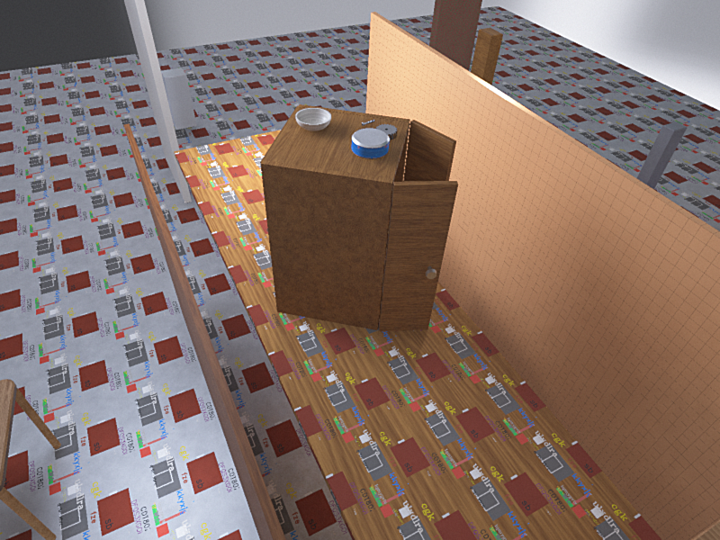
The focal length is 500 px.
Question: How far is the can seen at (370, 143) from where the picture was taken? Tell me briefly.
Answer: Close to 1.11 metres.

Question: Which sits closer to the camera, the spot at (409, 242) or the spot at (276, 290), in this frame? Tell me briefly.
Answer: The spot at (409, 242).

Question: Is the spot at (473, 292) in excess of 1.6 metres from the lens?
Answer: Yes.

